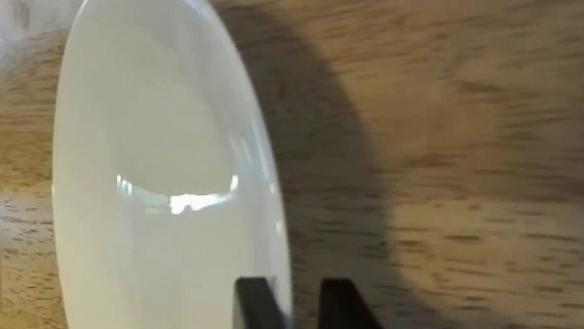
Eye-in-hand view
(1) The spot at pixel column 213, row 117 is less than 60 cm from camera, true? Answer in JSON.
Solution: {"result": true}
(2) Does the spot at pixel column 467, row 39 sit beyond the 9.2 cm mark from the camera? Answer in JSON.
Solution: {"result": true}
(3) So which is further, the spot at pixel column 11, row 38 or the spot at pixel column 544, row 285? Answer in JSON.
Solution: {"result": "spot at pixel column 11, row 38"}
